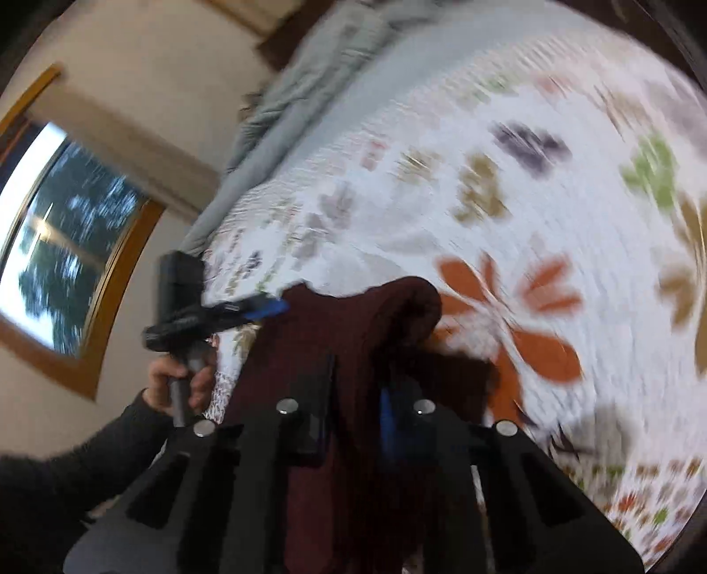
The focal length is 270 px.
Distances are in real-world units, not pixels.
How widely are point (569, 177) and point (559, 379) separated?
0.550 feet

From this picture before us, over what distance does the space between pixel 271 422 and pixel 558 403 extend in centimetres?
15.8

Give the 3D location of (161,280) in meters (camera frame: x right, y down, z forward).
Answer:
(-0.239, -0.013, 0.274)

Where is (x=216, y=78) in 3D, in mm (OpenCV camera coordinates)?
(-1141, -1747, 1501)

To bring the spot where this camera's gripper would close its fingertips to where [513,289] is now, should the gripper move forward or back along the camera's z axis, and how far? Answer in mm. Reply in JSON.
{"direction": "forward", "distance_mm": 47}

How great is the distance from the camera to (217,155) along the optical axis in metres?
1.686

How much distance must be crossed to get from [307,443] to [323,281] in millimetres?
301

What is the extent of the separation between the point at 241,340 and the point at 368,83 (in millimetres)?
880

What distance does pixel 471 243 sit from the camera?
222 mm

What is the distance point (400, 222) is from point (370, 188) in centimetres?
11.3

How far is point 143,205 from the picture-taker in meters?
1.324

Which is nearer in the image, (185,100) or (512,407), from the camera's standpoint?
(512,407)

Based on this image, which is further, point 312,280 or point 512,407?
point 312,280

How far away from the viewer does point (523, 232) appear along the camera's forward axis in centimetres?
18.6

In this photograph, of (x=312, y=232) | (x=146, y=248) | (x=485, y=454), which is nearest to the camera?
(x=485, y=454)

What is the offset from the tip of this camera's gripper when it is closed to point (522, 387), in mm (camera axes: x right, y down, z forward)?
(107, 25, 13)

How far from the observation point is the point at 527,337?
0.503 feet

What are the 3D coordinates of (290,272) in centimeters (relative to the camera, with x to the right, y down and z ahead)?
(-11.0, -3.1, 45.2)

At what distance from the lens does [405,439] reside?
0.239ft

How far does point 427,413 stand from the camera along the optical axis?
7.6 cm

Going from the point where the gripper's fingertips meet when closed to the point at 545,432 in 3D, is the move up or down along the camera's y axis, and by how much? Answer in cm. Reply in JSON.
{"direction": "down", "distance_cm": 5.0}

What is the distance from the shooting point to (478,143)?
25.8 cm

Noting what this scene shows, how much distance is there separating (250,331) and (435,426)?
0.447 metres

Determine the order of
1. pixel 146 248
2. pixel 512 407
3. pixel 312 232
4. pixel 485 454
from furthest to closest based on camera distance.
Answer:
1. pixel 146 248
2. pixel 312 232
3. pixel 512 407
4. pixel 485 454

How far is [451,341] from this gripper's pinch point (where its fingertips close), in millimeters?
99

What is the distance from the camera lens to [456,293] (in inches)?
8.37
